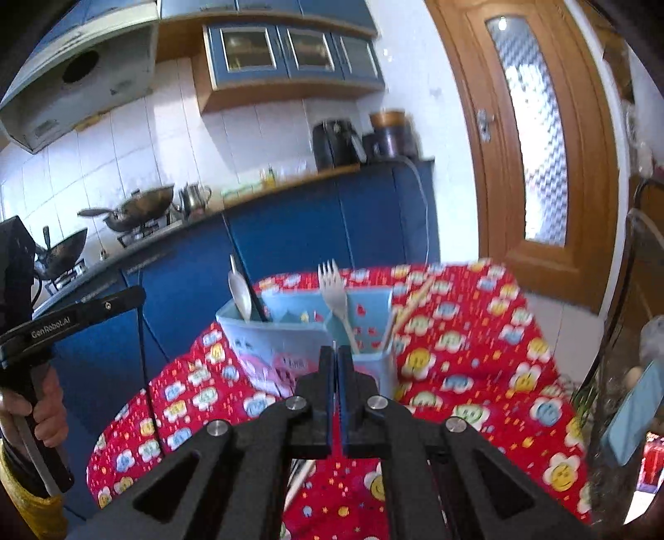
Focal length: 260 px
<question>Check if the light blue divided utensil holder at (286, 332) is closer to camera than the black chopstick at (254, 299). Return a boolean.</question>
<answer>True</answer>
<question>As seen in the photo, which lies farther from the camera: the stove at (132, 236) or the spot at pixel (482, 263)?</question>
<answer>The stove at (132, 236) is the farther one.</answer>
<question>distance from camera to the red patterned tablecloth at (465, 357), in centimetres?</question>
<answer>Depth: 26.7 cm.</answer>
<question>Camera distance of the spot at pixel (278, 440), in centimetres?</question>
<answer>I'd say 6.0 cm.</answer>
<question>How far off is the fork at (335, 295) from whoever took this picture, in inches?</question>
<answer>It's roughly 10.5 in from the lens.</answer>
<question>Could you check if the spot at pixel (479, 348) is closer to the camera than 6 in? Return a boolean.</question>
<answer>False</answer>
